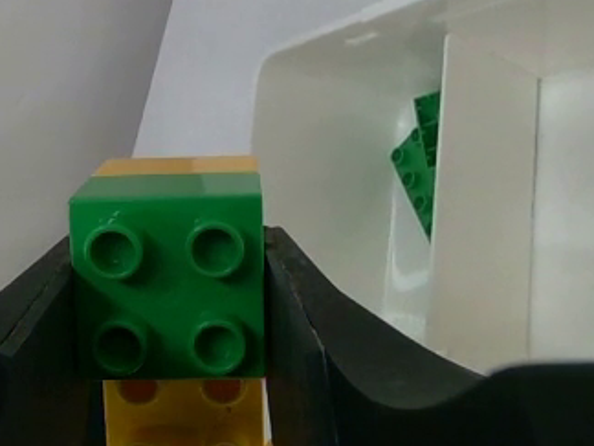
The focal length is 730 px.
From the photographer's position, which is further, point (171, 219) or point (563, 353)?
point (563, 353)

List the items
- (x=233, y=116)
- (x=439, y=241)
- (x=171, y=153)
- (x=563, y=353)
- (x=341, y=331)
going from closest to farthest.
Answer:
1. (x=341, y=331)
2. (x=439, y=241)
3. (x=563, y=353)
4. (x=233, y=116)
5. (x=171, y=153)

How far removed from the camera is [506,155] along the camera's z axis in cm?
31.4

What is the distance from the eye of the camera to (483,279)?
0.301 metres

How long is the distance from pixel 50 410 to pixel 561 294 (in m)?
0.254

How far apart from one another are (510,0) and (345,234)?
154 mm

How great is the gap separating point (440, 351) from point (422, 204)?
97mm

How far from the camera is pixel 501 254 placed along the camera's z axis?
30.9cm

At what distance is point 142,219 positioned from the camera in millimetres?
117

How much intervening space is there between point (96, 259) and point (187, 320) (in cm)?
1.8

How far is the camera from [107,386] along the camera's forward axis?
0.132m

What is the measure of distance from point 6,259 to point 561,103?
58.0 centimetres

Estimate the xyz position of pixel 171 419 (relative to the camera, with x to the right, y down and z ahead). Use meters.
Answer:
(-0.024, 0.036, 0.136)

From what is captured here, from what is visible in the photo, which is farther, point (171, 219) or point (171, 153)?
point (171, 153)

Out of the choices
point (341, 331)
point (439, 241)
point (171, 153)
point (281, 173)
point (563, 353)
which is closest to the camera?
point (341, 331)

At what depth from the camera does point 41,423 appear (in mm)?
93

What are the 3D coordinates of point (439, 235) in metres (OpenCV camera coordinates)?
(0.053, 0.004, 0.286)

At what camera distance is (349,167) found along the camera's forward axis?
383mm

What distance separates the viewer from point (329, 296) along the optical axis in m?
0.107

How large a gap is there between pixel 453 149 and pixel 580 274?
72 millimetres

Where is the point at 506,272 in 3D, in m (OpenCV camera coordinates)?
(0.085, 0.019, 0.311)

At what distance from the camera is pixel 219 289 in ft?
0.394
